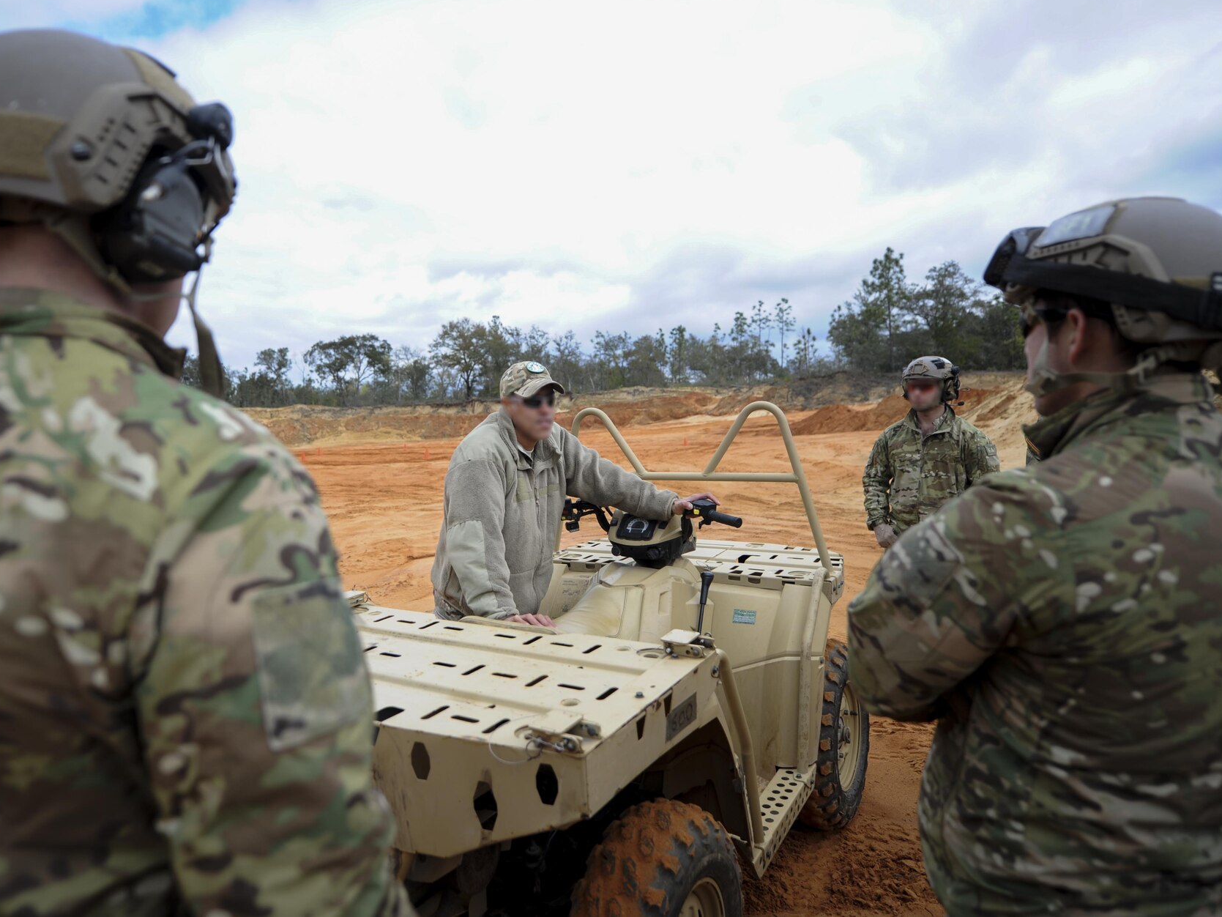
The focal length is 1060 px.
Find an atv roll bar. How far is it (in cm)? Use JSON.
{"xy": [730, 475], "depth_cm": 313.4}
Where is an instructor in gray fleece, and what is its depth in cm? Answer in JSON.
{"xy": [523, 502], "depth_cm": 303.9}
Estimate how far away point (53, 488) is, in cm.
96.9
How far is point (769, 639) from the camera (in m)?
2.87
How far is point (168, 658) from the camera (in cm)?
96.0
